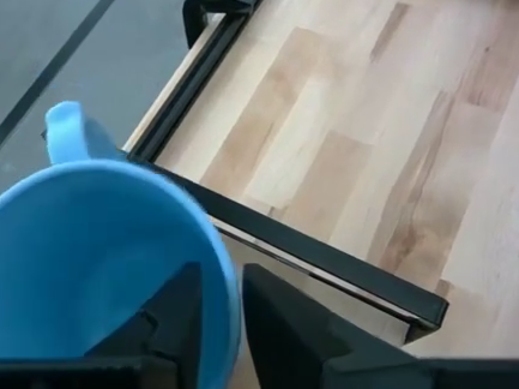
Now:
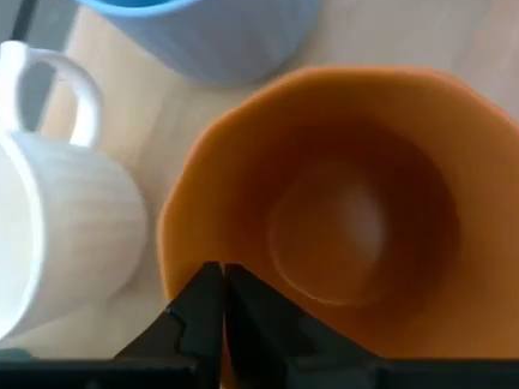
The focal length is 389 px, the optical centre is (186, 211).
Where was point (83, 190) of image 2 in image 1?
out of view
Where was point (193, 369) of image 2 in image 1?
on the gripper
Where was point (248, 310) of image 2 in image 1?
on the gripper
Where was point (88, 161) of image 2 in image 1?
out of view
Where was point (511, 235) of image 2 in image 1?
out of view
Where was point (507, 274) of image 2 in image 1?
out of view
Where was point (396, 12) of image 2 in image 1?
hidden
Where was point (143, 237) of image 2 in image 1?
out of view
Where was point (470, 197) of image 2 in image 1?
out of view
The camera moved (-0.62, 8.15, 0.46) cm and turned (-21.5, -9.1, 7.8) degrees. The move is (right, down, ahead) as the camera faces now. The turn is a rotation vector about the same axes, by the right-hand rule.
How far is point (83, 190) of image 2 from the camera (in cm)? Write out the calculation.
In image 1: out of view, so can't triangulate
Estimated depth ~ 14.8 cm
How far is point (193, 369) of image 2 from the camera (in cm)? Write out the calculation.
In image 1: it moves with the camera, so can't triangulate
Estimated depth ~ 3.5 cm
